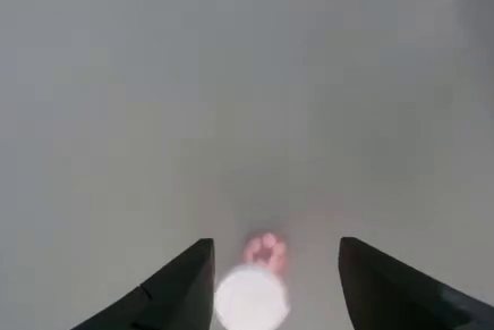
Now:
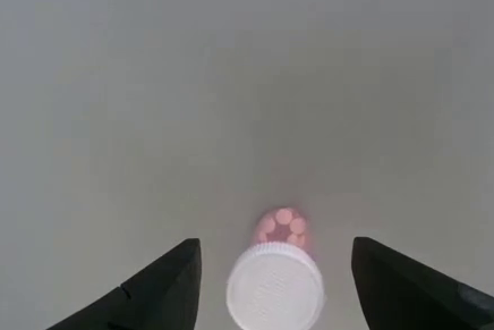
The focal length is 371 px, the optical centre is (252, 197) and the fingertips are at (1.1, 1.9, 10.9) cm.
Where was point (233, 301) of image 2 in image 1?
[221, 305]
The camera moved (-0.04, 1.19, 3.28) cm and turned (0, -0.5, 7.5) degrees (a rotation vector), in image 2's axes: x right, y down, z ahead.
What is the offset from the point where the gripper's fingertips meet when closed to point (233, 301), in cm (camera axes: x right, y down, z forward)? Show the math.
In image 1: (221, 305)
Lens distortion: small
Corrected for the turn = (221, 305) rotated by (0, 0.5, -7.5) degrees = (239, 308)
Shift in y = 308 - 301 = 7 px, too small to triangulate
Estimated depth: about 9.6 cm
Right of the camera = (x - centre x) * depth / focal length = (233 - 252) * 9.6 / 371 = -0.5 cm
Down from the camera = (y - centre y) * depth / focal length = (301 - 197) * 9.6 / 371 = 2.7 cm
Offset = (right, down, depth) - fingertips = (-0.5, 2.7, 9.6) - (1.1, 1.9, 10.9) = (-1.6, 0.8, -1.3) cm
Would closing now pinch that exact spot? yes
